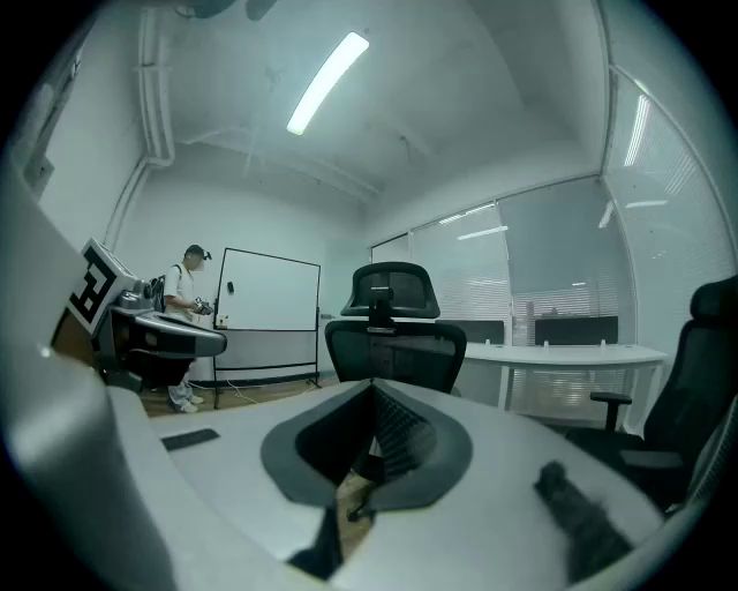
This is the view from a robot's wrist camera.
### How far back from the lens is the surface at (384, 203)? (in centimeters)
315.9cm

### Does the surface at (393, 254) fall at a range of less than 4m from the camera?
Yes

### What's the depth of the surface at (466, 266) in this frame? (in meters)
1.944m

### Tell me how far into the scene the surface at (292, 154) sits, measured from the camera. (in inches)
89.7in

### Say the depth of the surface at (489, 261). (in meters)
1.737m

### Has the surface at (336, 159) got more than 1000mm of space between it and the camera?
Yes

